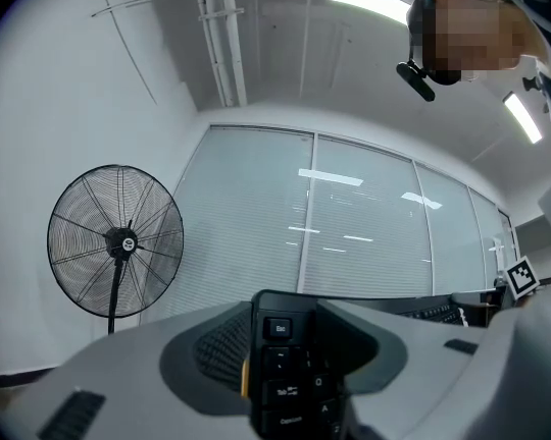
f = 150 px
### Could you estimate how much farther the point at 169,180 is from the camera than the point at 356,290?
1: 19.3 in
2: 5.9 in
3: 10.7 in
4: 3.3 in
3

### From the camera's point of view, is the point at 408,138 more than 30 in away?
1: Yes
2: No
1

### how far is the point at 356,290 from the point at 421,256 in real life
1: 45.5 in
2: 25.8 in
2

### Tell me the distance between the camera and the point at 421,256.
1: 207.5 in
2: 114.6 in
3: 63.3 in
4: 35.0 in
4

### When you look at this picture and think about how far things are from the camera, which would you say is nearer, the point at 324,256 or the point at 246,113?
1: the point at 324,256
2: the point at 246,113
1

